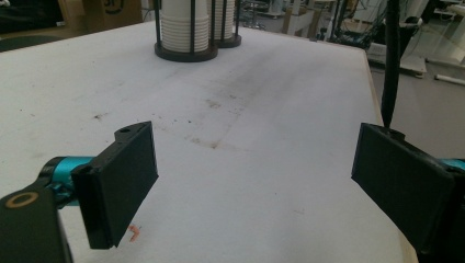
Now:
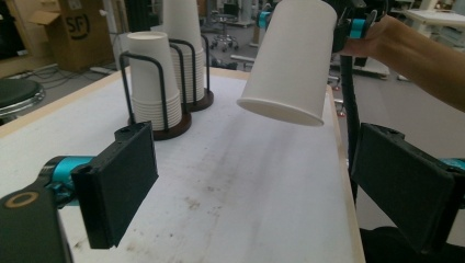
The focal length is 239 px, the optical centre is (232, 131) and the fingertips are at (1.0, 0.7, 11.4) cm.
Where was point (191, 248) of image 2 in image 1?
[209, 132]
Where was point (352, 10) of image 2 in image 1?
out of view
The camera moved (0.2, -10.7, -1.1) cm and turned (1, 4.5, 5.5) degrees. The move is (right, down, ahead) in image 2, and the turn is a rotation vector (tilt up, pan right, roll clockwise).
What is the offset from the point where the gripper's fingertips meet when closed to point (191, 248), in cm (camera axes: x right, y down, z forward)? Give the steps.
Same point in image 1: (209, 132)
Lens distortion: small
With the camera's turn undone = (209, 132) rotated by (-1, -4.5, -5.5) degrees = (190, 139)
Disparity in y = 139 - 248 = -109 px
Pixels from centre = 139 - 131 = 8 px
Depth = (focal length · move down - pixels from centre · move ahead) / disparity = (239 · (-10.7) - 8 · (-1.1)) / (-109) = (-2557.3 - (-8.8)) / (-109) = -2548.5 / (-109) = 23.4 cm
Right of the camera = (x - centre x) · depth / focal length = (191 - 232) · 23.4 / 239 = -4.0 cm
Down from the camera = (y - centre y) · depth / focal length = (248 - 131) · 23.4 / 239 = 11.5 cm
Offset = (right, down, depth) - fingertips = (-4.0, 11.5, 23.4) - (1.0, 0.7, 11.4) = (-5.0, 10.8, 12.0) cm
Between the fingers? no
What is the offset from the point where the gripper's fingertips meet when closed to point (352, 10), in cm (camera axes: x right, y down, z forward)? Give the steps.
Same point in image 1: out of view, so can't triangulate
Depth by eye ≈ 20.4 cm
Right of the camera ≈ 10.4 cm
Down from the camera ≈ -10.5 cm
Offset = (right, down, depth) - fingertips = (10.4, -10.5, 20.4) - (1.0, 0.7, 11.4) = (9.4, -11.2, 9.0) cm
Between the fingers? no
